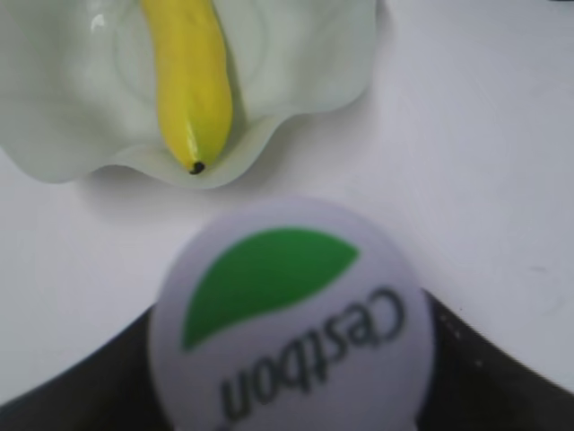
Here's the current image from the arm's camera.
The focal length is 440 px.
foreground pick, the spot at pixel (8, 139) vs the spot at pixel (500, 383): The spot at pixel (500, 383)
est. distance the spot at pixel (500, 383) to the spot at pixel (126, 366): 6 cm
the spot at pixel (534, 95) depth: 23 cm
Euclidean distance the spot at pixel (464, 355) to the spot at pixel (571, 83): 21 cm
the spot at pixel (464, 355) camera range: 8 cm
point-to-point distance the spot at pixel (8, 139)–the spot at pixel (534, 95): 25 cm
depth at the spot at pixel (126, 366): 8 cm
